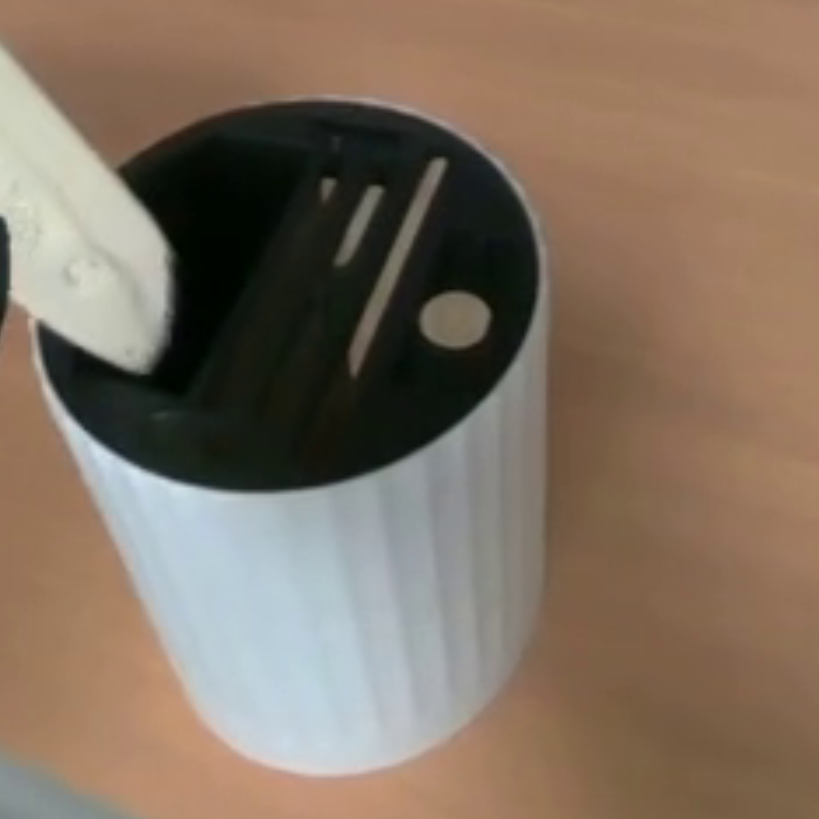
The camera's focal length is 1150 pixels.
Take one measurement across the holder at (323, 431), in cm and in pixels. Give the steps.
Real size ≈ 13.7 cm
Edges: (111, 532), (547, 325)
Size in pixels = √((547 − 111)² + (532 − 325)²) = 483 px
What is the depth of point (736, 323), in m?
0.547
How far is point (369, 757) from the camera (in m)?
0.415
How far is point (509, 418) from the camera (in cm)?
31.9
